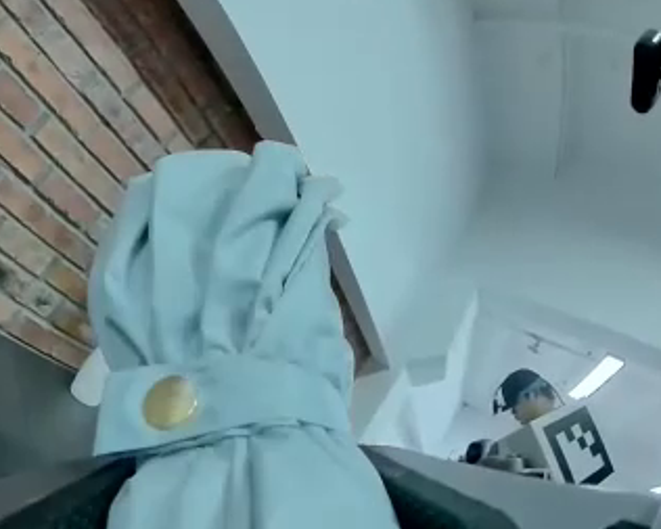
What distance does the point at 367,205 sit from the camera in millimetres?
1008

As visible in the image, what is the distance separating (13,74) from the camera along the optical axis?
30.8 cm

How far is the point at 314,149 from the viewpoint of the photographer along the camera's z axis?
74.3 cm

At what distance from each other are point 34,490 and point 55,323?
0.595 meters

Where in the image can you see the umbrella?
(212, 293)

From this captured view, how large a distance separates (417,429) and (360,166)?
9.328 feet

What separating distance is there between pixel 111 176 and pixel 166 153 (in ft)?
0.406

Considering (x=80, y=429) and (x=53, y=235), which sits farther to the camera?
(x=53, y=235)

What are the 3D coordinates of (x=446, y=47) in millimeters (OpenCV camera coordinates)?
(547, -960, 1290)

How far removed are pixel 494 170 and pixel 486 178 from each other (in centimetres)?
12.0

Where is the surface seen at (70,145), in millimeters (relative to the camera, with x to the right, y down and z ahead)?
(-434, -223, 416)

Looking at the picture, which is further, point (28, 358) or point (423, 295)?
point (423, 295)

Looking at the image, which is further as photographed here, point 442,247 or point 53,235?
point 442,247

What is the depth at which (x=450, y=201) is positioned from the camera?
1.741m

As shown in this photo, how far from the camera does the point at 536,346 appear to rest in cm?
331.2

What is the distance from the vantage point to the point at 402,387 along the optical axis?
1.719 meters

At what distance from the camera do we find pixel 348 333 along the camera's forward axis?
1.413 m

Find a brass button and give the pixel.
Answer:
(172, 396)

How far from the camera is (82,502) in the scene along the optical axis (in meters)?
0.054
